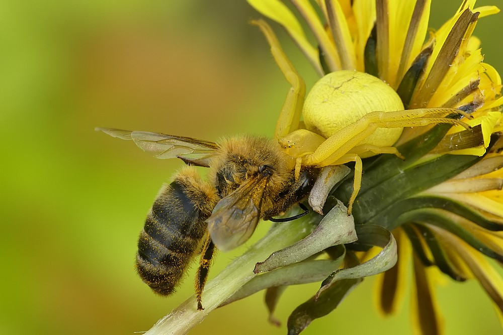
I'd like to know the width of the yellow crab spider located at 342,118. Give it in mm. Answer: around 11 millimetres
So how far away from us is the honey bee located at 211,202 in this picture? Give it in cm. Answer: around 4.9 centimetres
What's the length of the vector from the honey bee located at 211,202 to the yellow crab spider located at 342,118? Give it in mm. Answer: around 9 millimetres
